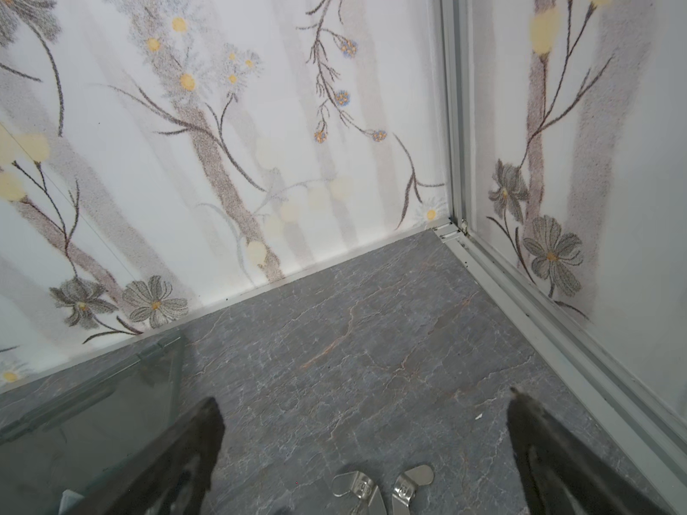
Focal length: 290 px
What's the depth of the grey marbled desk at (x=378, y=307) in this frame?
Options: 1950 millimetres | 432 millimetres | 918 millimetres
432 millimetres
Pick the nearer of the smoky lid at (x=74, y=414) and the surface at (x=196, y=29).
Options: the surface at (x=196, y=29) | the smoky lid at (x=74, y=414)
the surface at (x=196, y=29)
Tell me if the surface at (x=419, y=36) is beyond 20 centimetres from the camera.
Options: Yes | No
Yes
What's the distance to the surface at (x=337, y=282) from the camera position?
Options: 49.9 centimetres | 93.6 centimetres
49.9 centimetres
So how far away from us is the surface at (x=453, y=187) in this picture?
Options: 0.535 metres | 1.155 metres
0.535 metres
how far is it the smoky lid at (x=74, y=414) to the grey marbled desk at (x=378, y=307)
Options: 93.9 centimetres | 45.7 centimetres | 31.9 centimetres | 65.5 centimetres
45.7 centimetres
